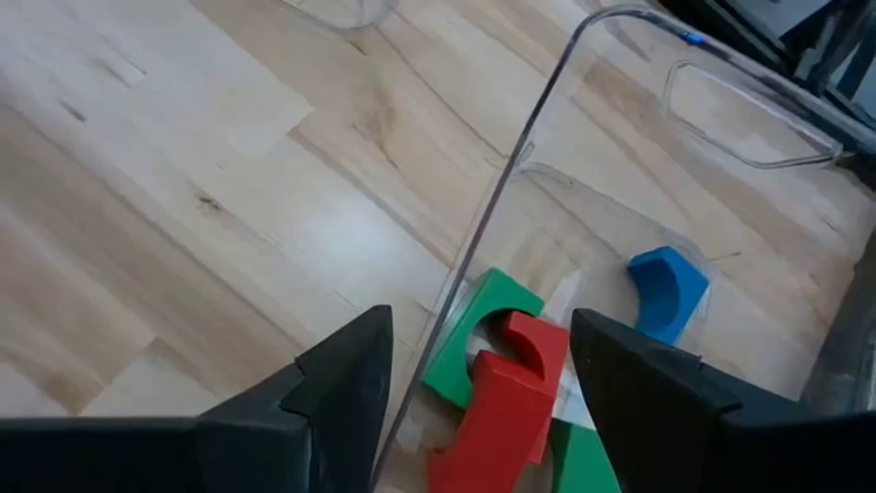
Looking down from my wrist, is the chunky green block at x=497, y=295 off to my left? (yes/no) No
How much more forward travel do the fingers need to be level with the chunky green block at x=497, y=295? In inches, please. Approx. 3.4 inches
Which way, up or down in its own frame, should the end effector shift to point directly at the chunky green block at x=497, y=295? Down
